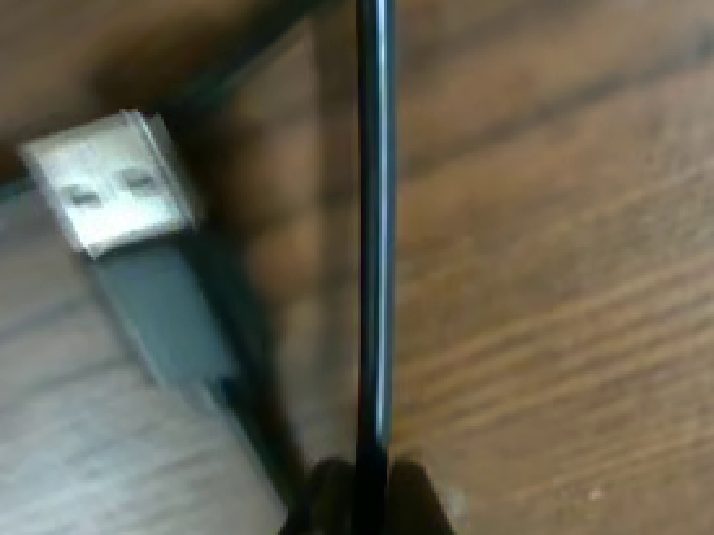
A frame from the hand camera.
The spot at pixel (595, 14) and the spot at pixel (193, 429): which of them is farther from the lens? the spot at pixel (193, 429)
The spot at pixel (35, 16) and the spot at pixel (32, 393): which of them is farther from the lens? the spot at pixel (32, 393)
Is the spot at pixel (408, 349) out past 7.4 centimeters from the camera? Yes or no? yes
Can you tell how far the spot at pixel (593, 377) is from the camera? 10.1 centimeters
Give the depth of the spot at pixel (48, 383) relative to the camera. 11.2 centimeters
